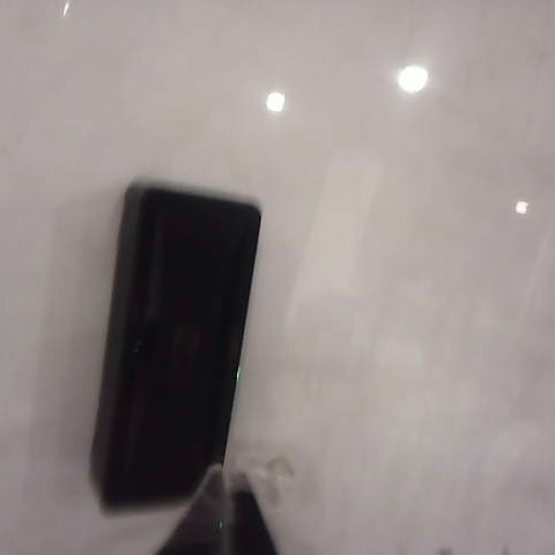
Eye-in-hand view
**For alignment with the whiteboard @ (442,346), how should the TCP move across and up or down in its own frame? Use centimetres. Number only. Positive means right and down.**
10.1, 9.9

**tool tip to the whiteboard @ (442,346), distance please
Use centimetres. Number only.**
22.8

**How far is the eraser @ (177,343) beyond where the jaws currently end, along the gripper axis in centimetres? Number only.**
11.0

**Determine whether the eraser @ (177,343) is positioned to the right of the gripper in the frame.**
no

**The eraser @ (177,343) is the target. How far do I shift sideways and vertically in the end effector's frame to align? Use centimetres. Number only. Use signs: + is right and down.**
-3.3, 4.8

